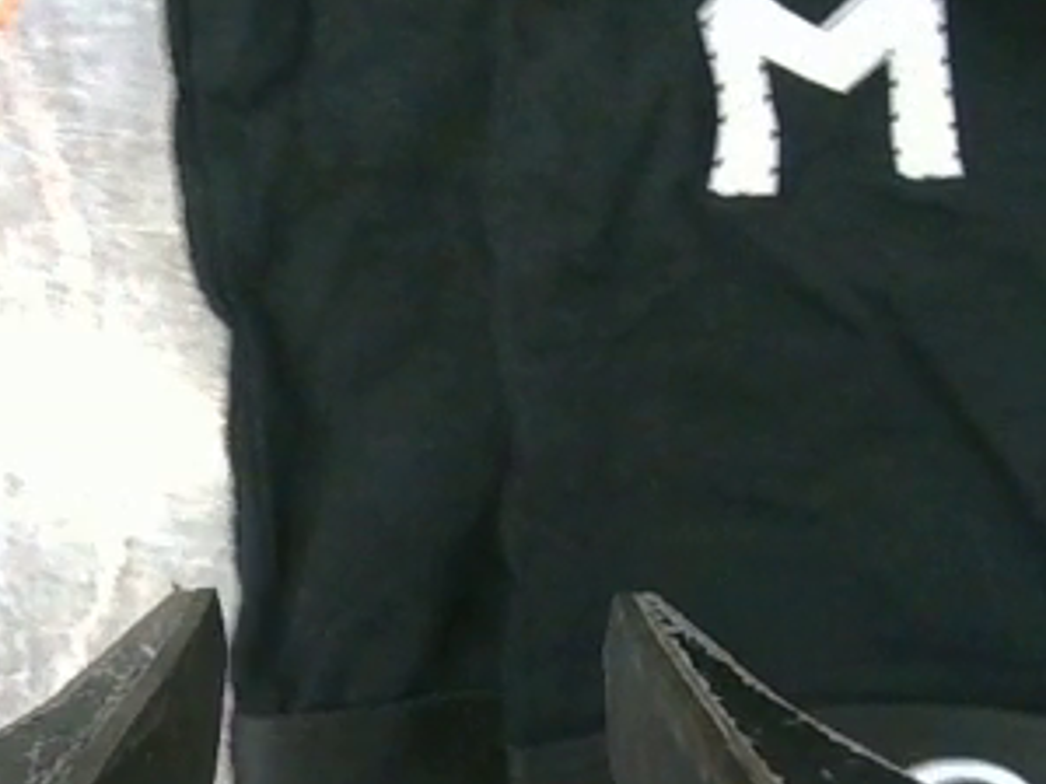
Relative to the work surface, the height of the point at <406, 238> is 0 mm.
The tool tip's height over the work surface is 45 mm.
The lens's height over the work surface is 191 mm.
